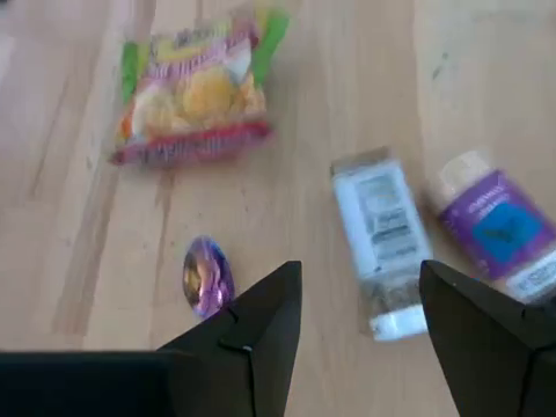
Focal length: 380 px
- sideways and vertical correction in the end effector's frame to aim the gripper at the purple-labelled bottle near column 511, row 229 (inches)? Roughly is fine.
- 3 inches to the right and 1 inch down
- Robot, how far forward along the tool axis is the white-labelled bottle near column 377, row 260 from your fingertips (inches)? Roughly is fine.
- roughly 3 inches
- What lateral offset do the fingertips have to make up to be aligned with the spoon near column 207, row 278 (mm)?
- 84 millimetres to the left
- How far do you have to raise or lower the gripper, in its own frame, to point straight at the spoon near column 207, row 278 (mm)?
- 68 millimetres down
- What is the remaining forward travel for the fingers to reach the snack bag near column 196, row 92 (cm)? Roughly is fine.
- roughly 17 centimetres
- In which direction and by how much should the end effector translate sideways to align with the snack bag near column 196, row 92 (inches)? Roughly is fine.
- 4 inches to the left
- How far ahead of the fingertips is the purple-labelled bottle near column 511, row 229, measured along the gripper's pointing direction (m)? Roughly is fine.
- roughly 0.09 metres
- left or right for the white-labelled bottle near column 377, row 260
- right
